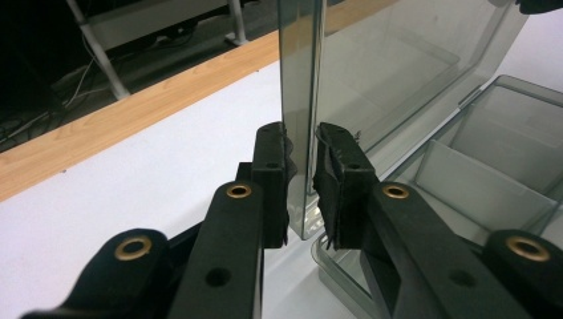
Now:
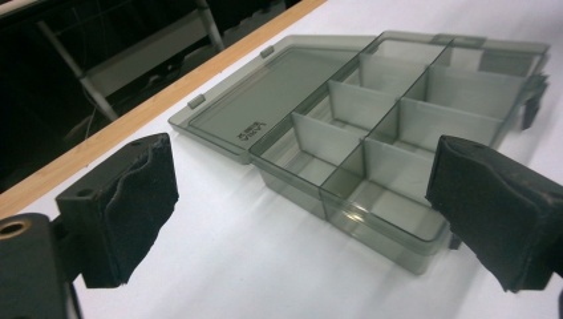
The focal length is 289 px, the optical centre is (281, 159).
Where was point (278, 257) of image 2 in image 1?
out of view
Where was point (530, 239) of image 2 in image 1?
on the gripper
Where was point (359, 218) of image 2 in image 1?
out of view
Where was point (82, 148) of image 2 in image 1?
[66, 133]
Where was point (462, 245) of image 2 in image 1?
out of view
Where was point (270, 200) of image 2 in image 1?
[324, 302]
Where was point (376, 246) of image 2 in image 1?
out of view
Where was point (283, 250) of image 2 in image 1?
out of view
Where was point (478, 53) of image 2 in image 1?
out of view
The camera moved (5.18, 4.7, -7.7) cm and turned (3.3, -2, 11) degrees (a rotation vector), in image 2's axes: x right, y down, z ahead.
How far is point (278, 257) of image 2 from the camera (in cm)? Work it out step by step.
Match in image 1: out of view, so can't triangulate
Depth ≈ 19.0 cm
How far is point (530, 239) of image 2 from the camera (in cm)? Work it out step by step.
Match in image 1: it moves with the camera, so can't triangulate
Depth ≈ 6.3 cm
